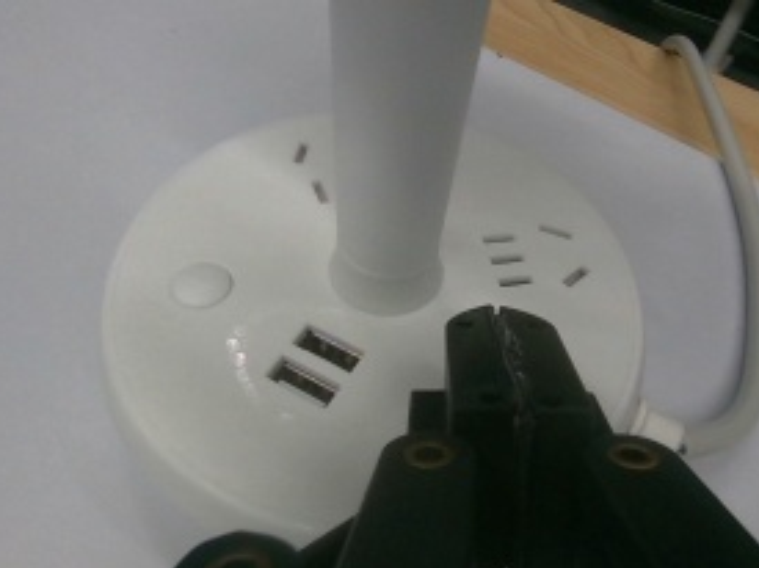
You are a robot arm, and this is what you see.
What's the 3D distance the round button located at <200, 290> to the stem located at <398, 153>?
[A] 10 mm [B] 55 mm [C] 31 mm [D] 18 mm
B
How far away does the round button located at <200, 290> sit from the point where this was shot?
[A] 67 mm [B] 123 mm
B
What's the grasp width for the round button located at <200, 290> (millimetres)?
11 mm.
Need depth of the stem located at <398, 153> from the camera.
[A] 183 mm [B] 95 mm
B
